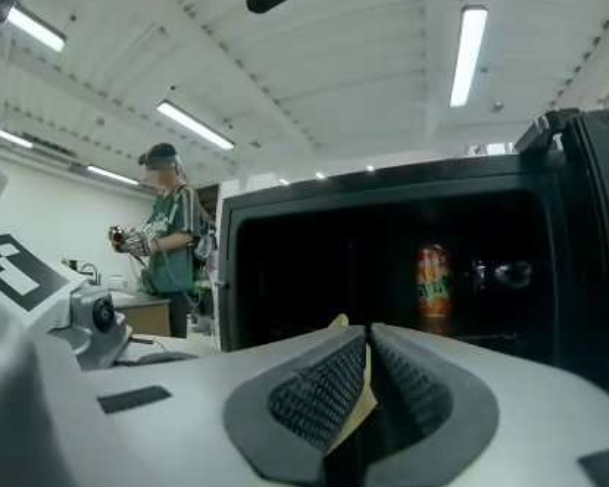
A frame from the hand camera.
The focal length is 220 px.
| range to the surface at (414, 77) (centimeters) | 198.9 |
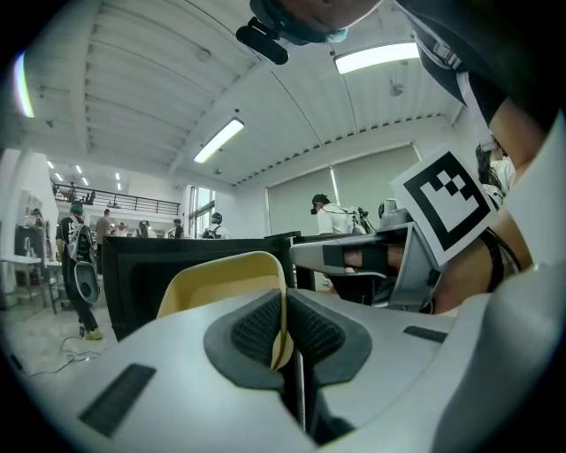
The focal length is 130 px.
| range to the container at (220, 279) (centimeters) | 15.2 |
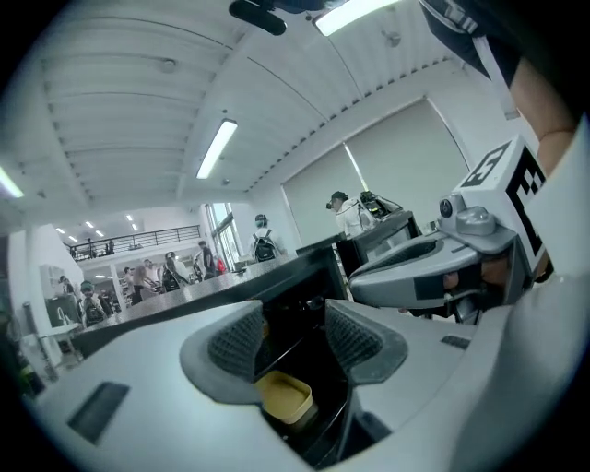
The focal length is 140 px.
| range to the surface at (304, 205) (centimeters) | 337.3 |
